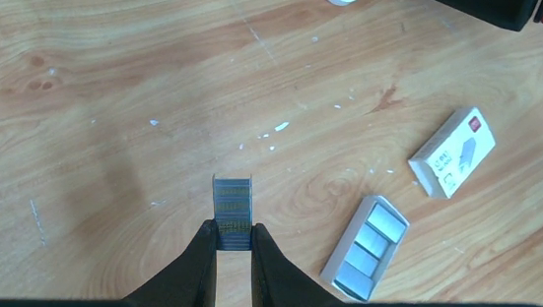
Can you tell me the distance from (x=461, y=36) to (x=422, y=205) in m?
0.12

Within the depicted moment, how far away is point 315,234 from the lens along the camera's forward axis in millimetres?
247

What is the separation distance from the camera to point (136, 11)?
0.671 feet

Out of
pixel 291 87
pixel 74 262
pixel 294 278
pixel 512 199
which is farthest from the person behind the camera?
pixel 512 199

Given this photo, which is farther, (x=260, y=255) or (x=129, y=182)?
(x=129, y=182)

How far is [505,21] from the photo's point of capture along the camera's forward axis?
0.22m

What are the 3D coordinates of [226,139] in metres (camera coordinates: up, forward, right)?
(0.007, 0.224, -0.024)

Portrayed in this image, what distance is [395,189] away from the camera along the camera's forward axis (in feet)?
0.89

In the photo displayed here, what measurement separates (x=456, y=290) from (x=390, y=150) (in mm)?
112

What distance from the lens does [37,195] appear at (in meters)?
0.18

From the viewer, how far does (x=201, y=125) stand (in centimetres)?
21.8

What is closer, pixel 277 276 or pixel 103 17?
pixel 277 276

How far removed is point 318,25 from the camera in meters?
0.25

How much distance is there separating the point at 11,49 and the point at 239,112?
0.11m

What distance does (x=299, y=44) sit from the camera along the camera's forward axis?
24.4 cm

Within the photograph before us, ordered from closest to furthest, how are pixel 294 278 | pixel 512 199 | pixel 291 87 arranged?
pixel 294 278 → pixel 291 87 → pixel 512 199

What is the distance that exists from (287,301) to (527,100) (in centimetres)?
31.3

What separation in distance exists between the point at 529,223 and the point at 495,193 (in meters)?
0.04

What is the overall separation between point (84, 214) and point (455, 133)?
21.9 cm

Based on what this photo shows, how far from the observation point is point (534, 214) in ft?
1.08

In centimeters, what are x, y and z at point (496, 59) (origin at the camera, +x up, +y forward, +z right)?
(6.5, 31.2, 15.5)

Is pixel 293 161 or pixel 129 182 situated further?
pixel 293 161

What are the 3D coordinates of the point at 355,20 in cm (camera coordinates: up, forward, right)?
(7.8, 26.0, 4.9)
